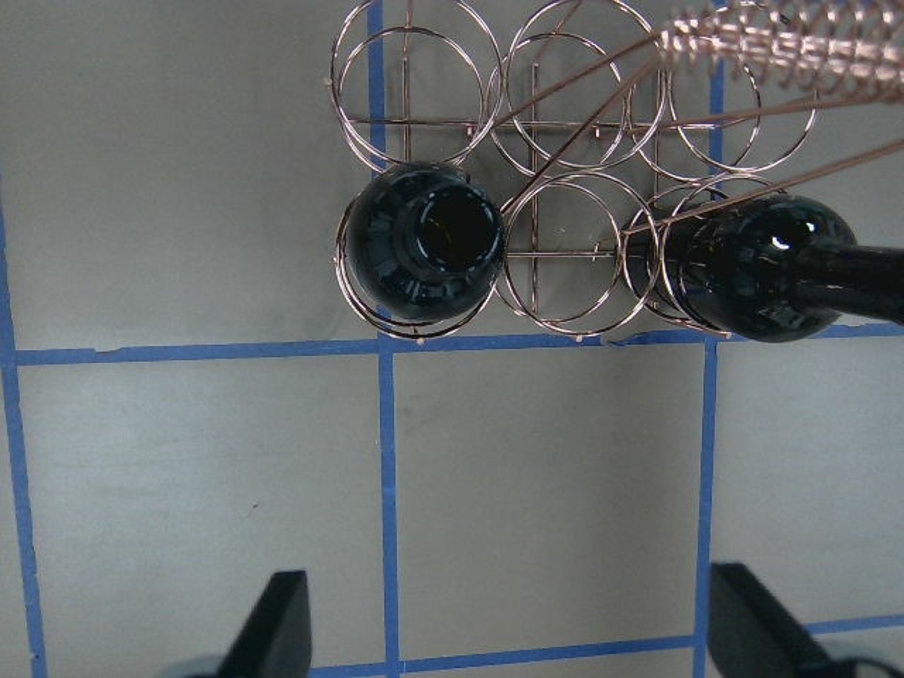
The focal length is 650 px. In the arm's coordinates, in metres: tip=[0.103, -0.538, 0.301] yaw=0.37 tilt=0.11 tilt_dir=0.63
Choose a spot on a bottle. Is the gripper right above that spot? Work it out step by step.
Bottle: pixel (425, 239)
Going straight down, the gripper lands at: (427, 395)
Gap right in the picture: about -0.016 m
Gap up in the picture: about 0.087 m
Picture right, in the arm's axes = (cos(yaw), sin(yaw)) = (cos(0.37), sin(0.37)) = (0.932, 0.362)
Picture up, in the arm's axes = (-sin(yaw), cos(yaw)) = (-0.362, 0.932)
Move = gap right * picture right + gap up * picture up = -0.016 * (0.932, 0.362) + 0.087 * (-0.362, 0.932) = (-0.046, 0.075) m
Target = tip + move = (0.103, -0.538) + (-0.046, 0.075) = (0.057, -0.463) m
Distance to move = sqrt((-0.046)^2 + 0.075^2) = 0.088 m
Lined up (within 0.02 m)? 0.088 >= 0.02, so no
